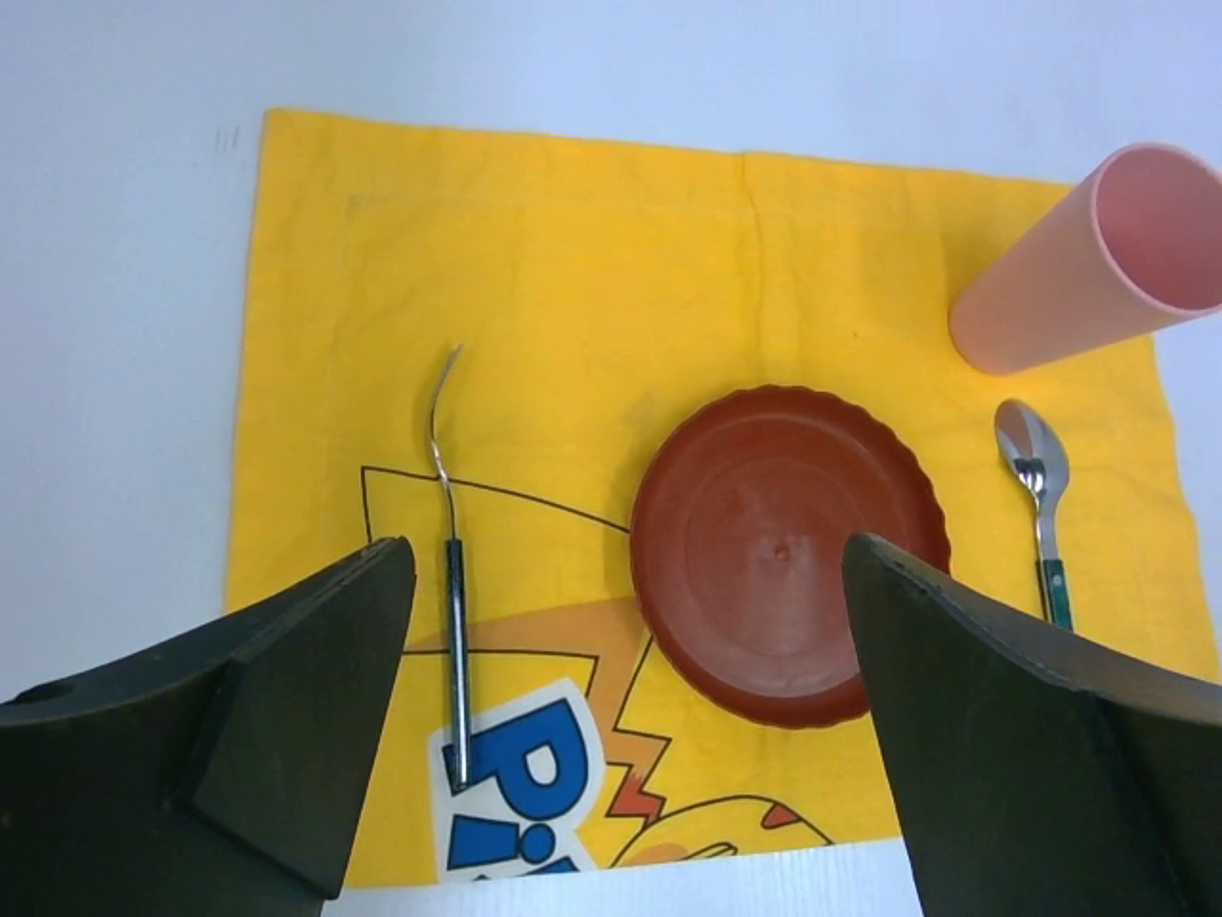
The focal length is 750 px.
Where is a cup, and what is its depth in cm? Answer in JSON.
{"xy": [1148, 191], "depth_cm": 36.6}
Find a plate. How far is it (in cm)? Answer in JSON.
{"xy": [753, 497], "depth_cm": 40.6}
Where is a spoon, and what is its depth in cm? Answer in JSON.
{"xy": [1033, 453], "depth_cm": 44.5}
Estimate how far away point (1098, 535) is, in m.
0.449
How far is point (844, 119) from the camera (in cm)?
48.2
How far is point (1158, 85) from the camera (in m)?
0.545
